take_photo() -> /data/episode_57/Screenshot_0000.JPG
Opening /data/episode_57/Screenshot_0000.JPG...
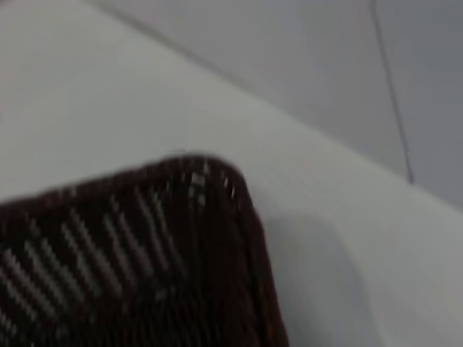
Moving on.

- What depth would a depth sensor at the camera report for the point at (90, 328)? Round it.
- 46 centimetres
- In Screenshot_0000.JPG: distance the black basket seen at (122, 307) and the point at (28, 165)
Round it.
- 20 centimetres
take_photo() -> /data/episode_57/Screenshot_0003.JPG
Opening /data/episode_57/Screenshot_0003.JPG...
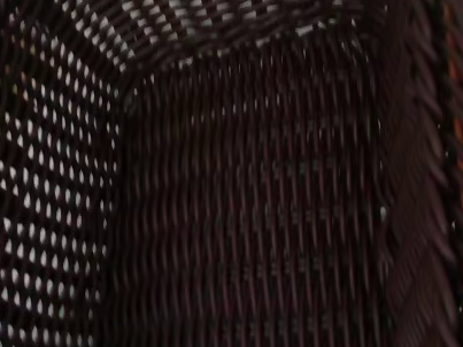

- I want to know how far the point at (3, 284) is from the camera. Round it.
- 30 centimetres
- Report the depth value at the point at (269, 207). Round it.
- 33 centimetres
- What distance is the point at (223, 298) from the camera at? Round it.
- 32 centimetres
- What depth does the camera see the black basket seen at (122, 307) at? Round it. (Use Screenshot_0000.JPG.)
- 46 centimetres
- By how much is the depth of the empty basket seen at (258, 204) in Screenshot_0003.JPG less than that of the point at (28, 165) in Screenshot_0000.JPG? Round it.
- 28 centimetres
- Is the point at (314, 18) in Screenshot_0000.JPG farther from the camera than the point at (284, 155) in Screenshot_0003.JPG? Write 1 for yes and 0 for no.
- 1
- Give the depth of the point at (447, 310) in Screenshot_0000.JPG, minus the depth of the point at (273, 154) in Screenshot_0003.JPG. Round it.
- 6 centimetres
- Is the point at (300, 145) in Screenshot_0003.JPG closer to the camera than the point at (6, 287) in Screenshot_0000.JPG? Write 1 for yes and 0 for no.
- 1
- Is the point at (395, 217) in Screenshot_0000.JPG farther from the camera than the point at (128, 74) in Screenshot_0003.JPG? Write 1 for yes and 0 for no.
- 1
